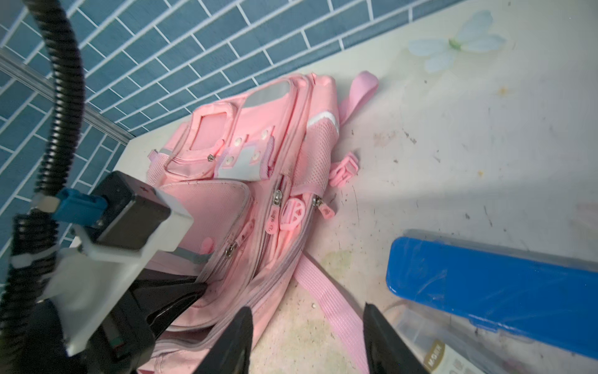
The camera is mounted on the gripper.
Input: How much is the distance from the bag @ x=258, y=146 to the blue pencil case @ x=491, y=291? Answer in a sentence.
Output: They're about 0.282 metres apart.
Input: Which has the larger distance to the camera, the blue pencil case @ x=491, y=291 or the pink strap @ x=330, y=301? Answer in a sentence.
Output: The more distant is the pink strap.
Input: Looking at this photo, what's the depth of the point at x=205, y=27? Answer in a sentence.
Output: That's 0.426 metres.
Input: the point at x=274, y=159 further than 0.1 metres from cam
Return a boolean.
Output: True
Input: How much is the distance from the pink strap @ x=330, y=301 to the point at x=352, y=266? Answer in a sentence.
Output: I'd say 0.040 metres.
